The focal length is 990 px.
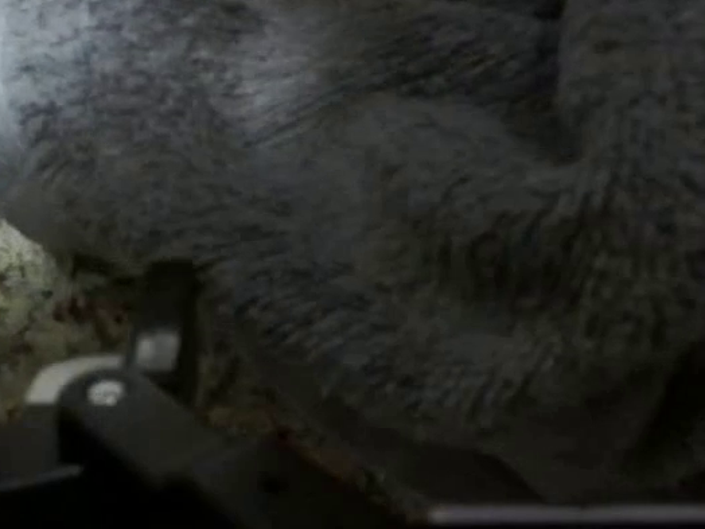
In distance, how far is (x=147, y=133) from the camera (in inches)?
6.56

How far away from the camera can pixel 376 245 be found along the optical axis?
15.2cm

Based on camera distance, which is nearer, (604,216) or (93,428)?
(93,428)

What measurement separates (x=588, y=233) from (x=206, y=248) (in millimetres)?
61

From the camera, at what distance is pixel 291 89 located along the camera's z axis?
0.550 ft

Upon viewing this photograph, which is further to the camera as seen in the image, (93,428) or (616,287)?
(616,287)

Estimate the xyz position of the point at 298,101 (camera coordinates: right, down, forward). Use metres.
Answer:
(-0.009, -0.028, 0.166)

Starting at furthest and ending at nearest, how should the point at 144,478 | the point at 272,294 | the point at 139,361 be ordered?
1. the point at 272,294
2. the point at 139,361
3. the point at 144,478

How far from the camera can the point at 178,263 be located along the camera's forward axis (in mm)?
150

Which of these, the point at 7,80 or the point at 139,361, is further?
the point at 7,80

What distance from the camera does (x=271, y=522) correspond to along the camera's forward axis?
0.285 feet

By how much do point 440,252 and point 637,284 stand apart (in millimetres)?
28

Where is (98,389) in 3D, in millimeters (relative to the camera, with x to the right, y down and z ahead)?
(-29, 14, 113)

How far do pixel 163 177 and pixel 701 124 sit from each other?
0.084m

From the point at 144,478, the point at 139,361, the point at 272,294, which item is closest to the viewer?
the point at 144,478

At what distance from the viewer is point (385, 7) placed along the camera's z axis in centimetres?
17.2

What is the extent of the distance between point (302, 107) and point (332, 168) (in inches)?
0.55

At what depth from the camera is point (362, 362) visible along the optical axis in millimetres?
149

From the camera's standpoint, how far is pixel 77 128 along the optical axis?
16.7 cm

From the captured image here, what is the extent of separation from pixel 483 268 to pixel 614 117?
0.028m

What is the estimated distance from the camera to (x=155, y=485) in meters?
0.096

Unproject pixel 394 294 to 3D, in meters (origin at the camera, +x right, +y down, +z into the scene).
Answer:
(0.006, 0.004, 0.150)
